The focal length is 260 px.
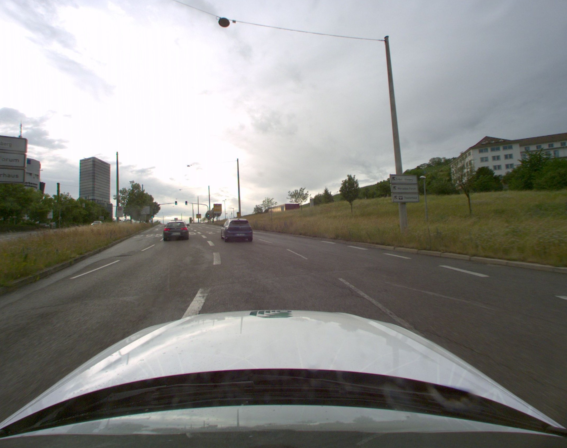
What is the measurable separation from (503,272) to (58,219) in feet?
280

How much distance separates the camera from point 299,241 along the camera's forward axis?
1591cm

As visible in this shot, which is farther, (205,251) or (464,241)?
(205,251)

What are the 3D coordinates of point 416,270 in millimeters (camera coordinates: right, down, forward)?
(3593, 1226, 7313)

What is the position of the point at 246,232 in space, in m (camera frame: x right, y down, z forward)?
(-2.27, 0.49, 15.08)

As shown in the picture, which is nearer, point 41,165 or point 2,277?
point 2,277

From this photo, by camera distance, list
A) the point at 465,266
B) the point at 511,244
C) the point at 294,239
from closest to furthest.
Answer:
the point at 465,266
the point at 511,244
the point at 294,239

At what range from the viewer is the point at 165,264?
336 inches

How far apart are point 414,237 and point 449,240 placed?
4.48ft

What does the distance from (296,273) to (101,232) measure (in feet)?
59.6

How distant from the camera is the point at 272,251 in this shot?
35.1ft

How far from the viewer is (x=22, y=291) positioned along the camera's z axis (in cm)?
561

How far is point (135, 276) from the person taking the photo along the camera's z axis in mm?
6881

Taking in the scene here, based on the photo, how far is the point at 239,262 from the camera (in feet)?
27.6

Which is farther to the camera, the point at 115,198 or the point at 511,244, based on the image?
the point at 115,198

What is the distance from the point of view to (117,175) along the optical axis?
37.0 m

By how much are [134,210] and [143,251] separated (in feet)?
118

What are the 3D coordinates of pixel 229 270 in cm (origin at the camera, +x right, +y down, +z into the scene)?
(-158, 130, 729)

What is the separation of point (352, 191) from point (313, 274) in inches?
1108

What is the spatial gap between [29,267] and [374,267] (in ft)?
32.4

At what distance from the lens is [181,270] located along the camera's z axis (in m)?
7.40

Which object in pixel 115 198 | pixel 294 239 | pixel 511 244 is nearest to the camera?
pixel 511 244

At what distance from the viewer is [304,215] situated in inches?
1754
